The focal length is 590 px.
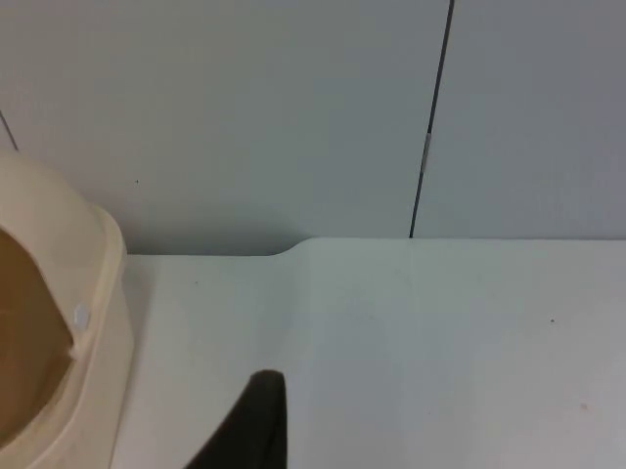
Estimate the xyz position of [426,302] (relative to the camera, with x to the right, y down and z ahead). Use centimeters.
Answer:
(11.9, 5.3, 61.6)

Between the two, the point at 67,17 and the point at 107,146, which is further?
the point at 107,146

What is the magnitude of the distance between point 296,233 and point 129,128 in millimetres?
214

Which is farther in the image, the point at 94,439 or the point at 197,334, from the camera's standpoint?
the point at 197,334

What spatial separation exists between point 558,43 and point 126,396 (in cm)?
47.6

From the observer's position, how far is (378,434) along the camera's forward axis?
514mm

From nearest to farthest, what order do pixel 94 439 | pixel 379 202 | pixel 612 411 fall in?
pixel 94 439 < pixel 612 411 < pixel 379 202

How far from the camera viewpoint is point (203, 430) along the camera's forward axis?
52.0cm

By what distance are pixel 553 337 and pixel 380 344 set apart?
168 millimetres

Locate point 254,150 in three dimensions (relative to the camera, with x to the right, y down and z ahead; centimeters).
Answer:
(-5.6, -9.8, 58.0)

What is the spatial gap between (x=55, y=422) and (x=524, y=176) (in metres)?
0.47

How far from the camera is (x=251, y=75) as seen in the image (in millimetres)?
513

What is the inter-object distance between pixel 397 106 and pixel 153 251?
342mm

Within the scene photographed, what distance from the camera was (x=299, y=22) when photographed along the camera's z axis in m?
0.47

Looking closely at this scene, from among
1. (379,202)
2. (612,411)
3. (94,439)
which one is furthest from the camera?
(379,202)

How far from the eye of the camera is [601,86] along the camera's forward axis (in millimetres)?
515

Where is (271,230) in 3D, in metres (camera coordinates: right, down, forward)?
(-0.046, -0.024, 0.673)

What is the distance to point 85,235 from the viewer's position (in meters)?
0.45

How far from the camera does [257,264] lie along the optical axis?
65.7 cm

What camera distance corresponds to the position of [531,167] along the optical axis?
591 mm

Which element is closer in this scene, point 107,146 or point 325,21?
point 325,21

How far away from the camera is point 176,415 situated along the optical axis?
0.53m
